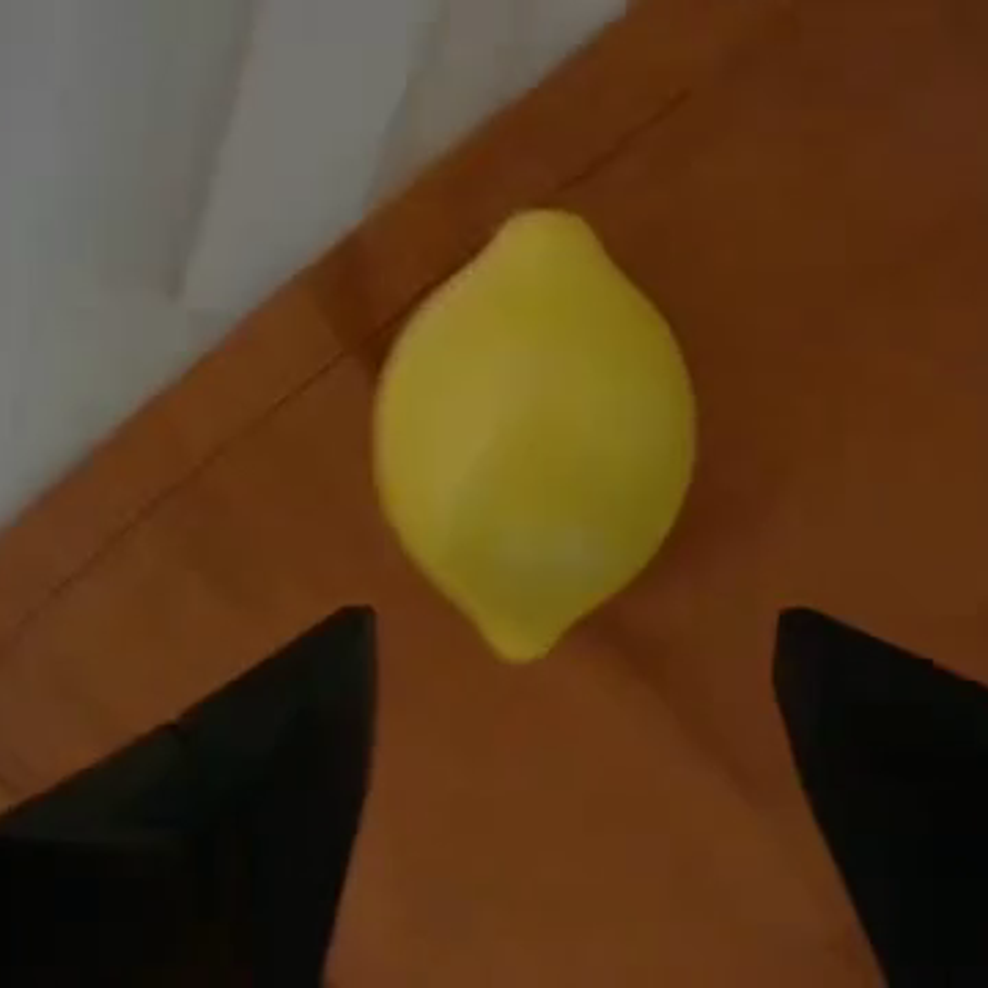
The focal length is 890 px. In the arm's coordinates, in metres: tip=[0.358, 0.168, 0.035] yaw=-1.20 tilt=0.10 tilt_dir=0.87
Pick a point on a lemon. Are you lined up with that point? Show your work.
Lemon: pixel (536, 434)
Spot straight below the gripper: (578, 619)
Offset right in the picture ≈ -0.007 m
Offset up in the picture ≈ 0.027 m
Picture right, in the arm's axes = (cos(yaw), sin(yaw)) = (cos(-1.20), sin(-1.20)) = (0.362, -0.932)
Picture up, in the arm's axes = (-sin(yaw), cos(yaw)) = (0.932, 0.362)
Move = offset right × picture right + offset up × picture up = -0.007 × (0.362, -0.932) + 0.027 × (0.932, 0.362) = (0.023, 0.016) m
New position = tip + move = (0.358, 0.168) + (0.023, 0.016) = (0.381, 0.184) m
Length of the move = √(0.023² + 0.016²) = 0.028 m
Lined up (within 0.02 m)? 0.028 ≥ 0.02, so no
